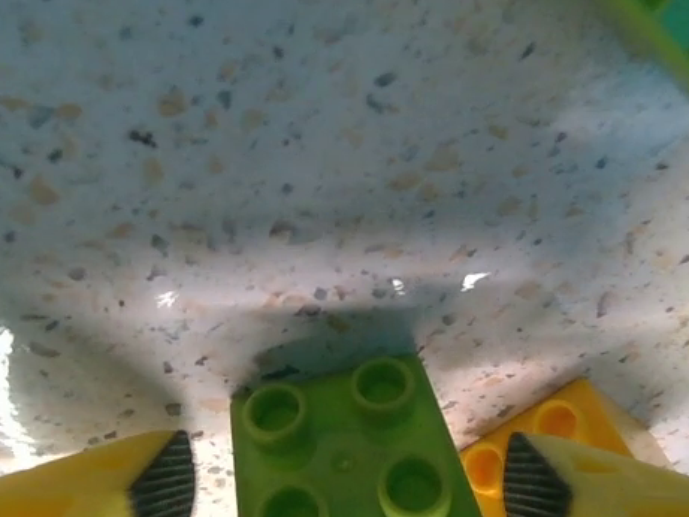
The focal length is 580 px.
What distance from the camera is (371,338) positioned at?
90 millimetres

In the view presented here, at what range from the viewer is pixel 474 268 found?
8.5 cm

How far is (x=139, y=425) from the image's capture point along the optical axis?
93 millimetres

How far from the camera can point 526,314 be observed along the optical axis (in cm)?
9.5

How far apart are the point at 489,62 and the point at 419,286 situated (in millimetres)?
34

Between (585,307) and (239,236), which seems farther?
(585,307)

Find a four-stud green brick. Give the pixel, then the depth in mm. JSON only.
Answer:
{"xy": [356, 493], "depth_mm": 77}

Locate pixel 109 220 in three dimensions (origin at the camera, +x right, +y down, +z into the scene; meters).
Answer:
(-0.027, -0.004, 0.066)

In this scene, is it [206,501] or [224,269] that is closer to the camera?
[224,269]

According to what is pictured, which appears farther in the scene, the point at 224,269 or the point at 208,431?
the point at 208,431

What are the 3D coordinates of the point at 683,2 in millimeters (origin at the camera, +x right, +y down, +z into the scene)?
(31, -23, 52)

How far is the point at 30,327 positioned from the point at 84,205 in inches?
0.85

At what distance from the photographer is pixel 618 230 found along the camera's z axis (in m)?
0.086

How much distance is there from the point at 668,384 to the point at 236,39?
0.113m

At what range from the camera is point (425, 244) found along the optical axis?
0.079 m

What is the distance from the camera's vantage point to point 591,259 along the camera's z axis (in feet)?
0.291

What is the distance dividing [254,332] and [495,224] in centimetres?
3.7

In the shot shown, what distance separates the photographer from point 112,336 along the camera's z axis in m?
0.079
